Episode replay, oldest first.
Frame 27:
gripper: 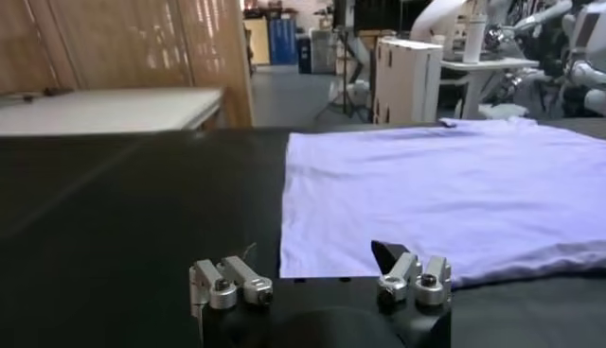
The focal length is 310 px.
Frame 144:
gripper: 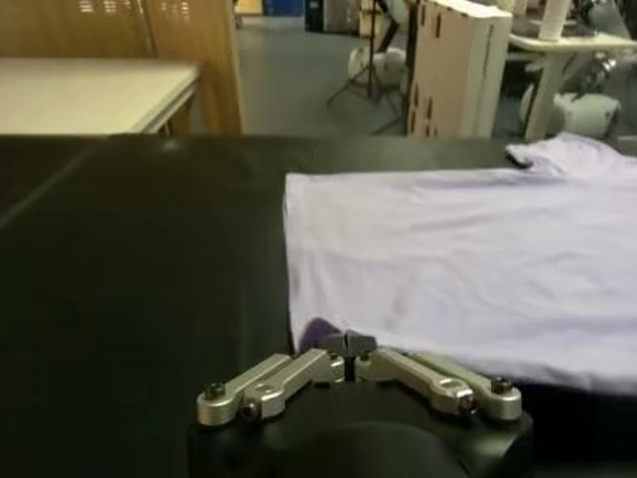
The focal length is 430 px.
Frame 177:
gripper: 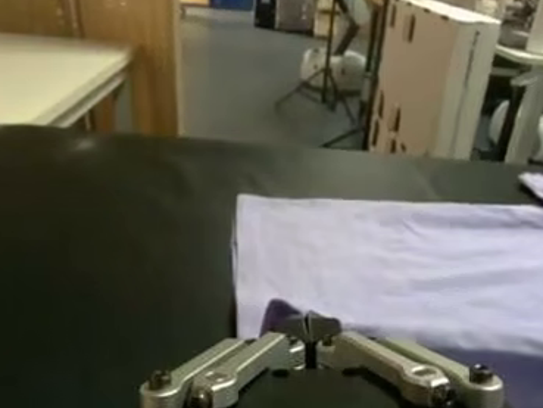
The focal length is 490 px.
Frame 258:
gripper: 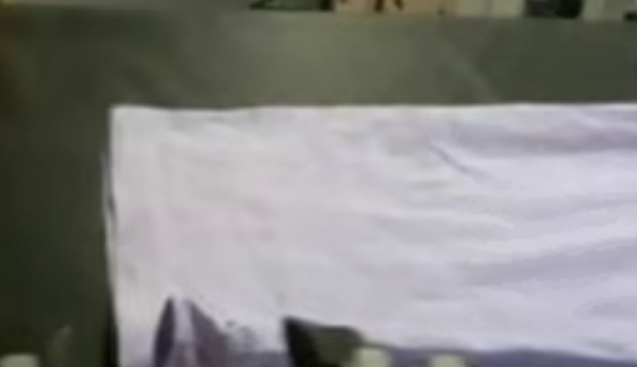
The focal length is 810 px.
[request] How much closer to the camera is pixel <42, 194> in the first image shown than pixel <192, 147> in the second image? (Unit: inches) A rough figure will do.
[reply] 8 inches
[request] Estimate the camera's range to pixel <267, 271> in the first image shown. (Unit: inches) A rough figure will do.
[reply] 12 inches
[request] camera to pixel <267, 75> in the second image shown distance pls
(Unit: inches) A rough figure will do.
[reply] 162 inches
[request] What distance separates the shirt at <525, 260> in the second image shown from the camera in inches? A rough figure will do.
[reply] 17 inches
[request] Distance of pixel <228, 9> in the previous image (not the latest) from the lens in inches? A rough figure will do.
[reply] 269 inches
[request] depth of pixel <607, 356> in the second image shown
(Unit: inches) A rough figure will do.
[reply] 12 inches
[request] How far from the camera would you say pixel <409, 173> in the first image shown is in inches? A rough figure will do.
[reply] 18 inches
